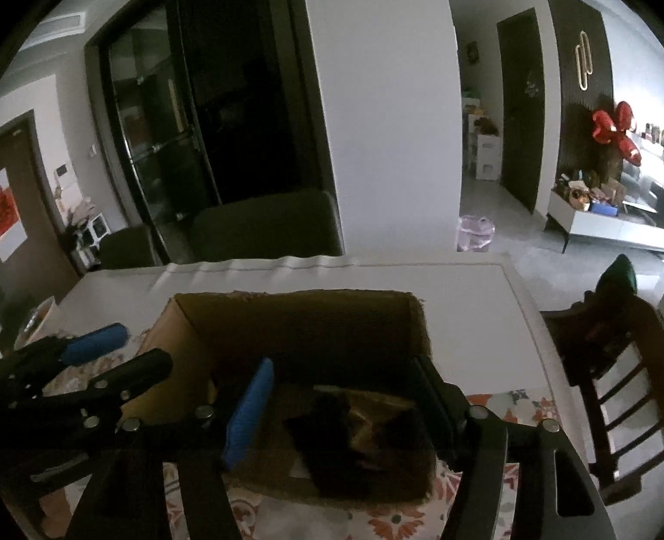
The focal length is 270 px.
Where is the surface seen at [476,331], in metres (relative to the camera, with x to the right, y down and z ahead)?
(0.198, 0.083, 0.321)

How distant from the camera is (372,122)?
1.012m

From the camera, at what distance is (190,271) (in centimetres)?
57.9

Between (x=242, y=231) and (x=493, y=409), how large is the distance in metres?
0.578

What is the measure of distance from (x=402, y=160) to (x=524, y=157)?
1.963 metres

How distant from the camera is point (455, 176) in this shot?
3.575ft

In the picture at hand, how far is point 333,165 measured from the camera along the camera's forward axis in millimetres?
1157

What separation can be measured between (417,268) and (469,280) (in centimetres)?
9.4

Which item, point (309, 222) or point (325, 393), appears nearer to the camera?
point (325, 393)

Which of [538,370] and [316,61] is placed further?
[316,61]

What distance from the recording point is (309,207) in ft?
1.792

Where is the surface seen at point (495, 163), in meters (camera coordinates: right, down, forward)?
(1.940, -1.320, 2.606)

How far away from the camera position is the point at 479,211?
2.159 metres

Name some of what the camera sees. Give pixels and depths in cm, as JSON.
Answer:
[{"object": "open brown cardboard box", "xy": [293, 330], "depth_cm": 23.1}]

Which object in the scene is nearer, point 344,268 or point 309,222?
point 344,268

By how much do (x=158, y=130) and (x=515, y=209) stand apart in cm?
301.3

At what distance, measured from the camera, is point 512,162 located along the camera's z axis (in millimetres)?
2291

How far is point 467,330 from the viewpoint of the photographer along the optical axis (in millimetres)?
327
